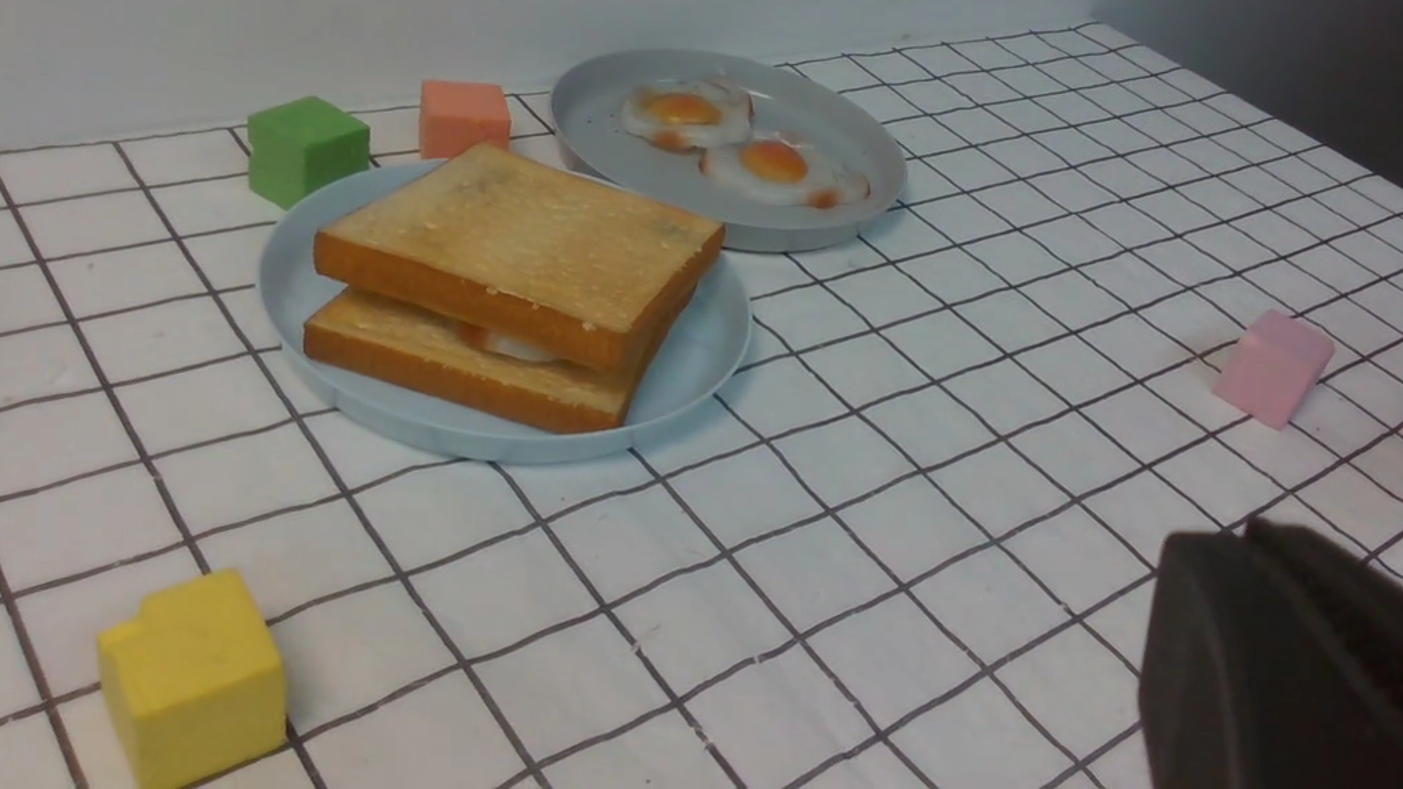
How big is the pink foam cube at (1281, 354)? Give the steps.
True size ≈ 4.7 cm
Edges: (1247, 411), (1302, 321)
Size in pixels = √((1302 − 1247)² + (411 − 321)²) = 105 px
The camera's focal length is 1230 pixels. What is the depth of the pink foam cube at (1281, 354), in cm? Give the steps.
Distance = focal length × true size ÷ size in pixels = 1230 × 4.7 ÷ 105 = 55.1 cm
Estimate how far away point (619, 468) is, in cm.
43.6
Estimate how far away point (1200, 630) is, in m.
0.10
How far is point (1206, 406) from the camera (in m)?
0.56
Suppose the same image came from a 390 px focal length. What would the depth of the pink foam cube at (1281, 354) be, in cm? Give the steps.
Distance = focal length × true size ÷ size in pixels = 390 × 4.7 ÷ 105 = 17.5 cm
